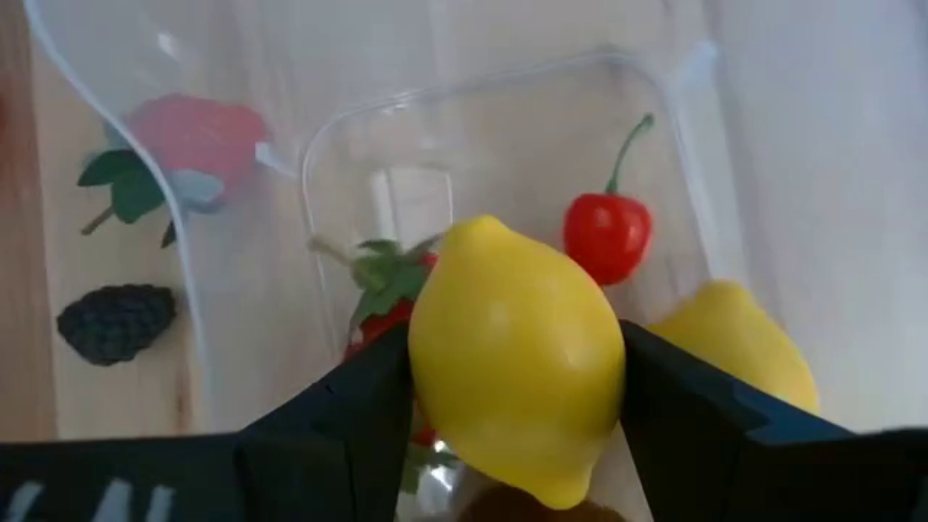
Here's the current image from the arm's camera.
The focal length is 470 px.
Should a planner that only sees the right half of the picture be able to grasp the cherry at <606, 238>?

Yes

A card covers exactly one half of the image, left or right. Which half must it be if the cherry at <606, 238> is showing?

Left

If a sensor reports each object's distance from the lens in meters, which reading would be lower, the yellow lemon or the cherry at <606, 238>?

The yellow lemon

